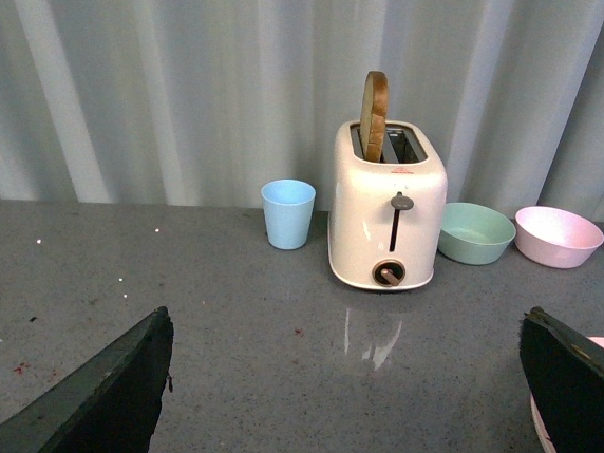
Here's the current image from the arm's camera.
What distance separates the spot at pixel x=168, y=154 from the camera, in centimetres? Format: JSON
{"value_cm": 68}
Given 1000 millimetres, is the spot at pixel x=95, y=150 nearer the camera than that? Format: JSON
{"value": true}
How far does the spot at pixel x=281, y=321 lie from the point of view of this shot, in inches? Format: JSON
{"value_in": 20}
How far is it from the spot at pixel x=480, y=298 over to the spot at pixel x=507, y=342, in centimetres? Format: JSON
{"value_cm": 8}
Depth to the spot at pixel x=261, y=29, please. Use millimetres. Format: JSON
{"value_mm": 575}
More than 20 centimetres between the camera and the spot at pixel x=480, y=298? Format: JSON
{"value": true}
